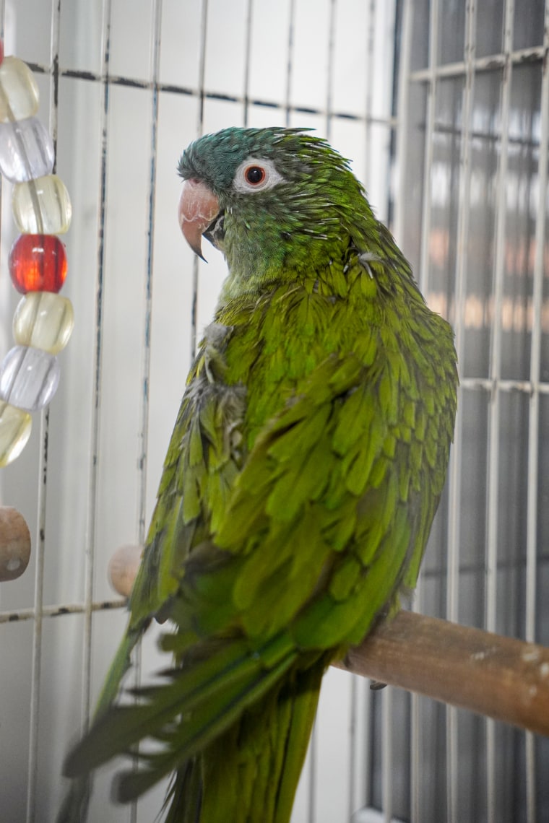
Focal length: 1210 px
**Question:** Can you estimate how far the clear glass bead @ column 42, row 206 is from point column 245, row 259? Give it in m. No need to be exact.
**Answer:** 0.05 m

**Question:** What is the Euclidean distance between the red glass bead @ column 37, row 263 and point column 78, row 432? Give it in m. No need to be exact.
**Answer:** 0.12 m

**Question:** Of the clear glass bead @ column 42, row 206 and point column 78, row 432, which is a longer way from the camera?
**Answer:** point column 78, row 432

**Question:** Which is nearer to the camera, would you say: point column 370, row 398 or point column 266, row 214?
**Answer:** point column 370, row 398

